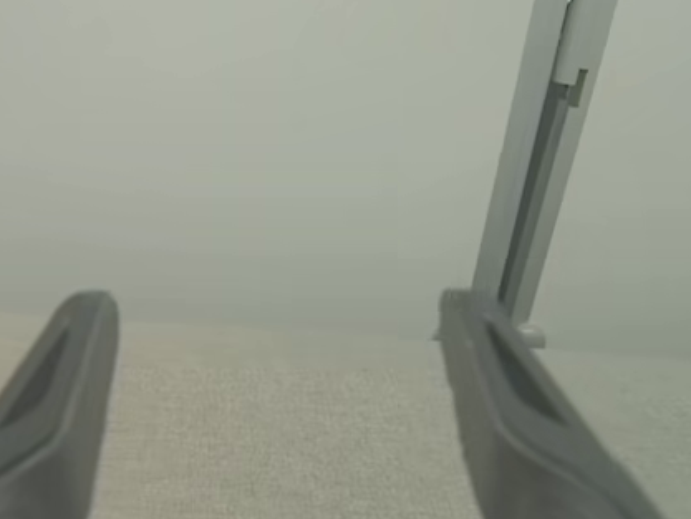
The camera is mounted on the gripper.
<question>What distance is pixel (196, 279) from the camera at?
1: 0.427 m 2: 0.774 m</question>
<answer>2</answer>
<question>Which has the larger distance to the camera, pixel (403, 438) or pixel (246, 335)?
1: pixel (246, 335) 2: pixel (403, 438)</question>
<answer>1</answer>
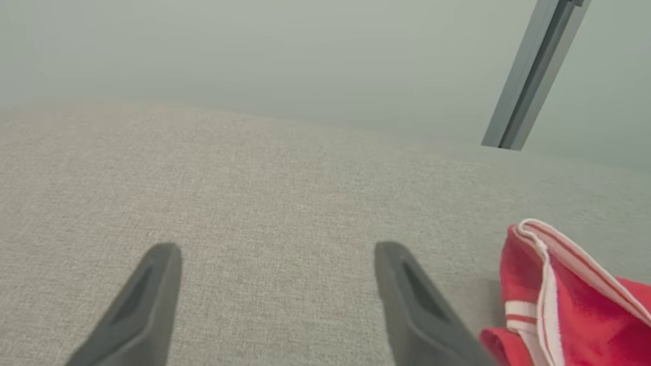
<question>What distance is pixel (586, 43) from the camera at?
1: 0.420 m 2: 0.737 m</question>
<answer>2</answer>
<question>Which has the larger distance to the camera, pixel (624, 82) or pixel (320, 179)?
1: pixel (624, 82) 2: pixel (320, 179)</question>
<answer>1</answer>
